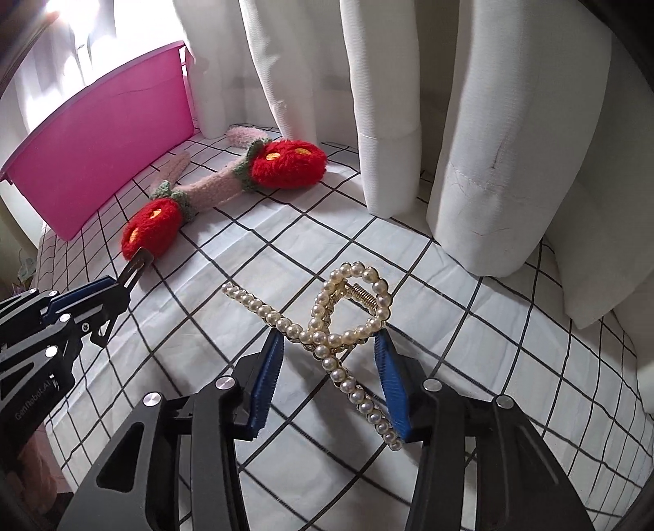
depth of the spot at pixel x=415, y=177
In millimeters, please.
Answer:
168 mm
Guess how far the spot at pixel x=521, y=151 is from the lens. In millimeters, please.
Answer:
80 mm
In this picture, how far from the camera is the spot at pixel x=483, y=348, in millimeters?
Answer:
128 mm
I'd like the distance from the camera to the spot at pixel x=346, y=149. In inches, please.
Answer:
10 in
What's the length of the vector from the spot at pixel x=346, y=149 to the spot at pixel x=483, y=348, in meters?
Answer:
0.24 m
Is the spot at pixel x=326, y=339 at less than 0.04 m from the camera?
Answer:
No
